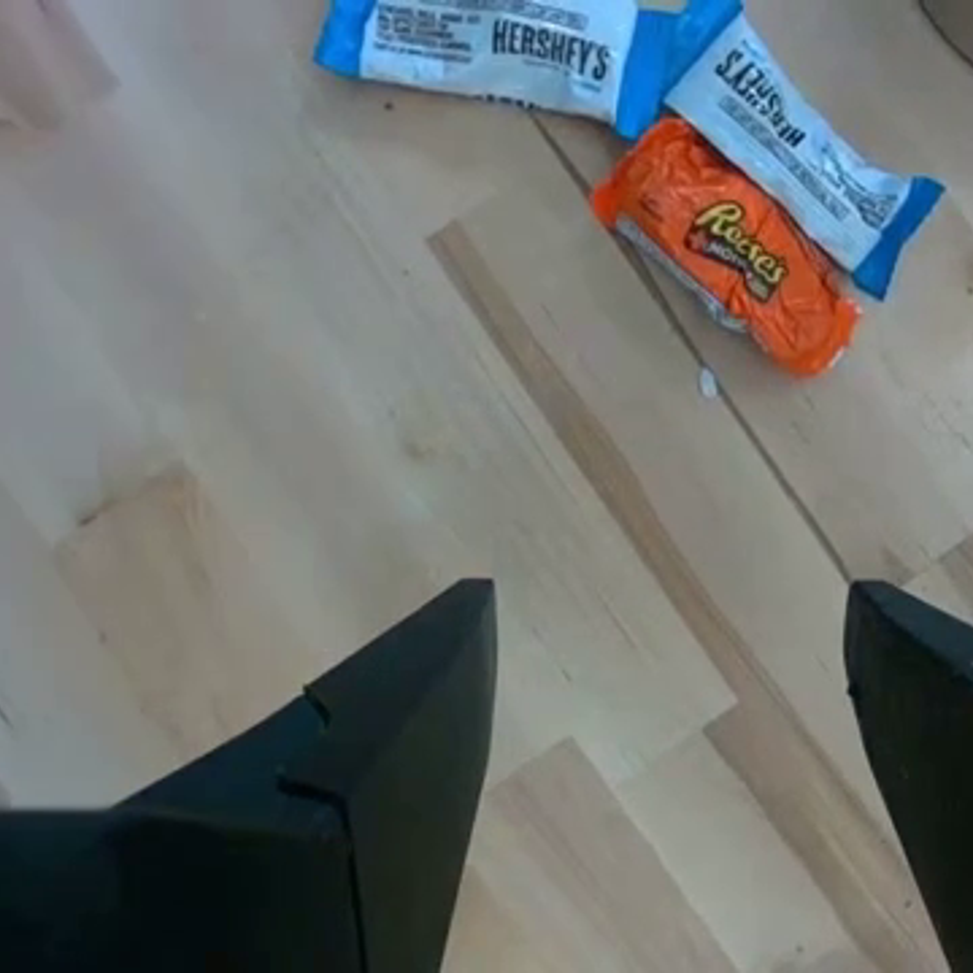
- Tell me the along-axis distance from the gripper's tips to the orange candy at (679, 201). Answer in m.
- 0.143 m from the fingertips.
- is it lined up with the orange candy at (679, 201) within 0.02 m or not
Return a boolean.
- False
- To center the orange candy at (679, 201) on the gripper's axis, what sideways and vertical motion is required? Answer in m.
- It's 0.007 m to the right and 0.043 m up in the gripper's frame.
